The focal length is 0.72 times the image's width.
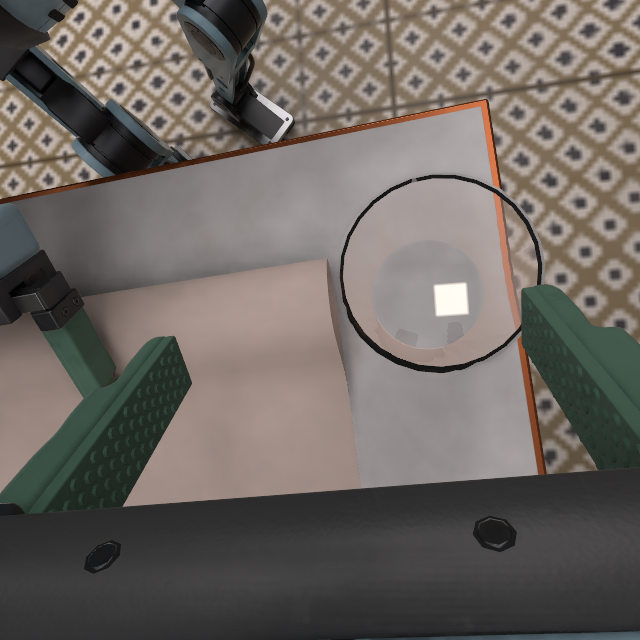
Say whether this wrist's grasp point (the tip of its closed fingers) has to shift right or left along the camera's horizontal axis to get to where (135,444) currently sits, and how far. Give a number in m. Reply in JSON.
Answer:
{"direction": "left", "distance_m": 0.057}

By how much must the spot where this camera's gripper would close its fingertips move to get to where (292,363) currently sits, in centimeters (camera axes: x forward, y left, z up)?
(11.4, 2.3, -1.9)

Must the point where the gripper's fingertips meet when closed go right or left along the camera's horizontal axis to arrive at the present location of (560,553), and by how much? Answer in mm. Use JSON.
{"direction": "right", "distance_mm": 19}

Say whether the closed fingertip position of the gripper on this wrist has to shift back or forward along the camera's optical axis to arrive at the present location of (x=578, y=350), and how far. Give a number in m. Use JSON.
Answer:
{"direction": "back", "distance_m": 0.047}

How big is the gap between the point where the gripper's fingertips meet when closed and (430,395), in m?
0.130

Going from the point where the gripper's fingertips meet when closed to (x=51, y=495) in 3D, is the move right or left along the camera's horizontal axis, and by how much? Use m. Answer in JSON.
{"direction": "left", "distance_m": 0.062}

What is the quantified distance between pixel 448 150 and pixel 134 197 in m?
0.199

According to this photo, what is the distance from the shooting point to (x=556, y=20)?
984mm

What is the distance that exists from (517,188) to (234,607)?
1.067m

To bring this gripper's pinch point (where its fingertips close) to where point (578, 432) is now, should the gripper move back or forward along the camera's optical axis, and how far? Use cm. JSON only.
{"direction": "back", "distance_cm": 4.6}

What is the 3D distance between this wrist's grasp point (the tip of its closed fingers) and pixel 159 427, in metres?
0.062

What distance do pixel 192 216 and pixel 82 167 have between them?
1060 millimetres

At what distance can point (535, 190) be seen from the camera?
0.974 m

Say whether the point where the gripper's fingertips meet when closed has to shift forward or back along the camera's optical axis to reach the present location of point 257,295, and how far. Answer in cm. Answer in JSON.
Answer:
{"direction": "forward", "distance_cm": 10.7}

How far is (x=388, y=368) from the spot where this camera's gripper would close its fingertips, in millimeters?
123

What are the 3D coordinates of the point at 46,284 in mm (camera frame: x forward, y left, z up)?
(234, 137, 18)

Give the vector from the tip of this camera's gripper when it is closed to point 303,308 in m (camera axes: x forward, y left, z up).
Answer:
(0.100, 0.017, 0.013)

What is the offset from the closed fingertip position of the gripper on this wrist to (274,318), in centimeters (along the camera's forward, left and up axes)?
(10.3, 3.3, 0.7)

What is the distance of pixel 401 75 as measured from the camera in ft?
3.401

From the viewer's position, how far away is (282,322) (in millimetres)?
255
